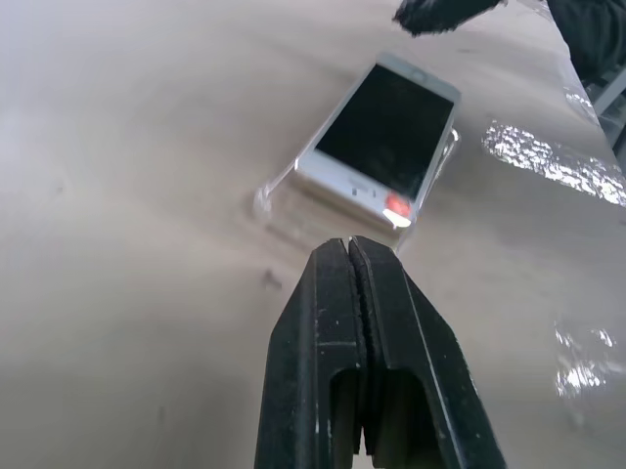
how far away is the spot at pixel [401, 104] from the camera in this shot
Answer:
20.8 cm
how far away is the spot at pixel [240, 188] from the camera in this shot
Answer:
16.0 cm
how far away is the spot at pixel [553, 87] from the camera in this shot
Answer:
31.5 cm
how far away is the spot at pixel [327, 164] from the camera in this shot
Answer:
16.6 cm
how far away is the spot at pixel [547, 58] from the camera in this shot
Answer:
35.9 cm
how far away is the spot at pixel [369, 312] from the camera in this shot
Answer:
6.5 cm
